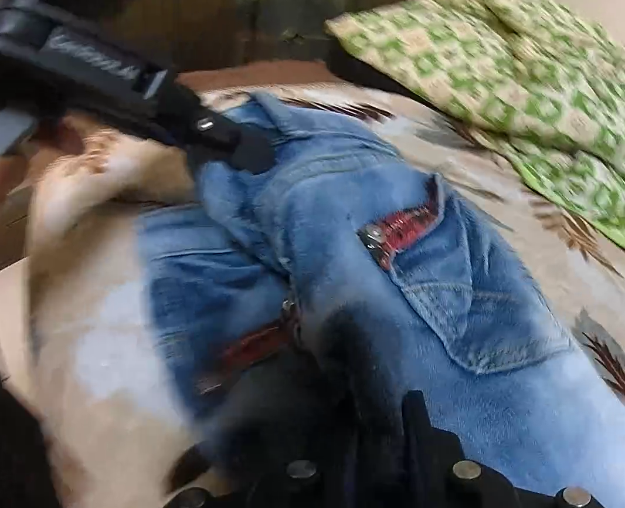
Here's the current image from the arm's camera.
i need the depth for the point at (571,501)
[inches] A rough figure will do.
roughly 2 inches

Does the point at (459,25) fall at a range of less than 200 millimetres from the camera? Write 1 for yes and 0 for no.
0

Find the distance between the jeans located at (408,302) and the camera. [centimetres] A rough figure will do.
roughly 13 centimetres

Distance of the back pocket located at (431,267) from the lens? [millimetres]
roughly 145 millimetres

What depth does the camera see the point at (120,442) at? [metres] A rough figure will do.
roughly 0.13 metres

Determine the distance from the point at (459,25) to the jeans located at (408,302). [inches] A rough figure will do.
roughly 20 inches

